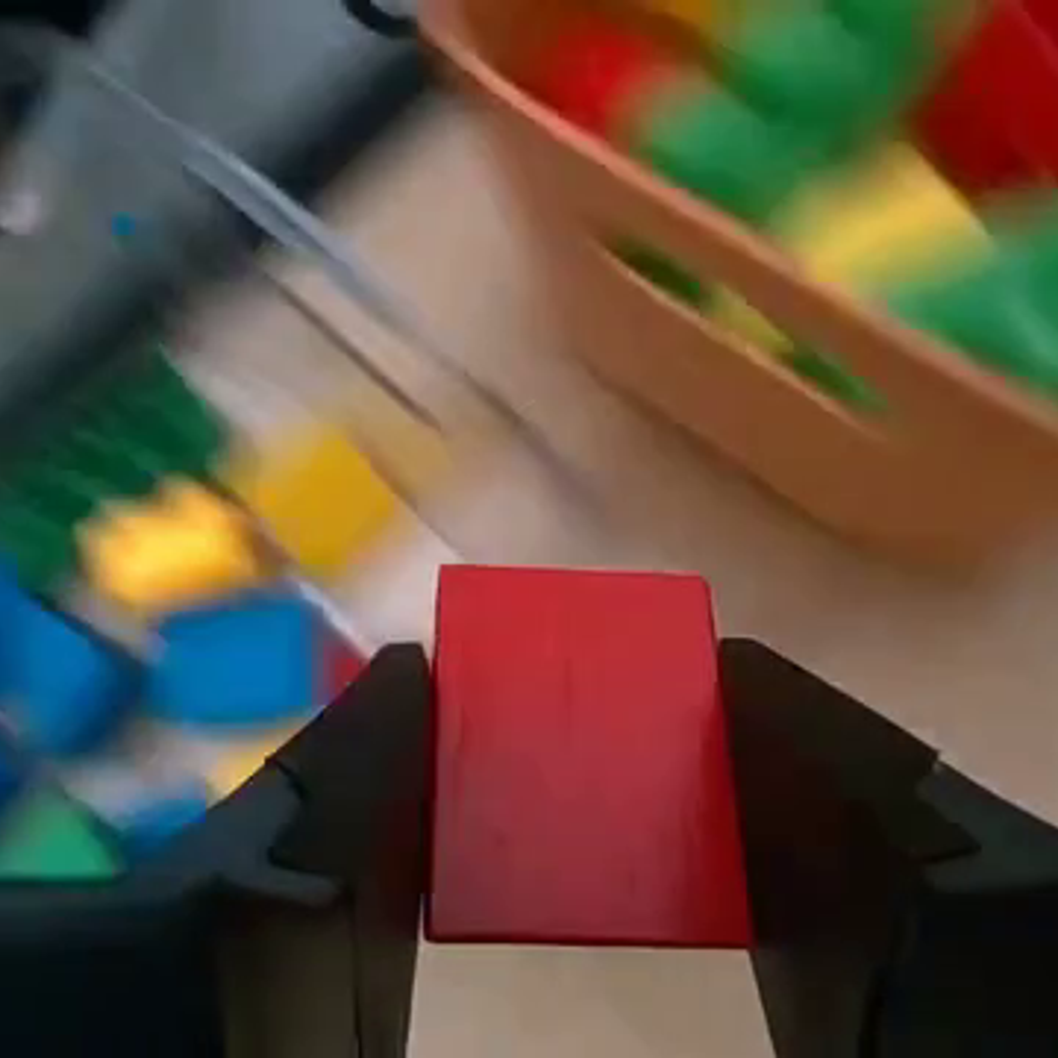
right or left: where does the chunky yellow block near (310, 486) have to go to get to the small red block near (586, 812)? right
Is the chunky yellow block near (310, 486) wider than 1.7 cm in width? yes
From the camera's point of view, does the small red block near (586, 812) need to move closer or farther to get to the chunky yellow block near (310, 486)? farther
